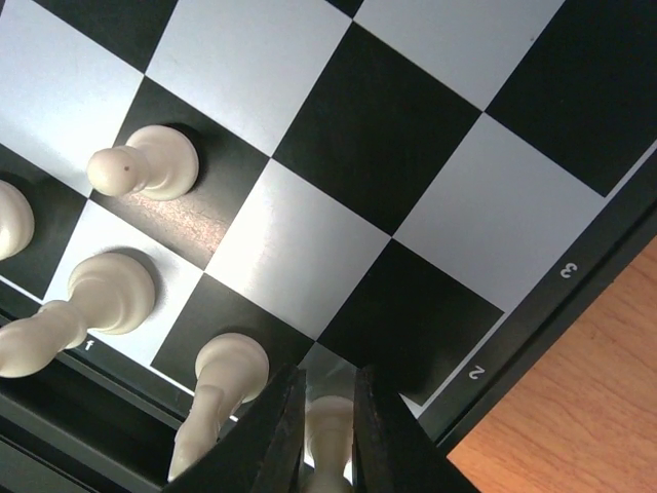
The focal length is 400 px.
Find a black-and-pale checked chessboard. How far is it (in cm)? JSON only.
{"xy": [423, 168], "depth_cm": 8.4}
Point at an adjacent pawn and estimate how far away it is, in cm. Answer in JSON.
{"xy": [16, 220], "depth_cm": 9.0}
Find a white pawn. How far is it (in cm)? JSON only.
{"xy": [156, 164], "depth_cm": 7.7}
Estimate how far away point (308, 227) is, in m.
0.09
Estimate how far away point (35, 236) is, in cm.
9.7
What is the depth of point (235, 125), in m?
0.09
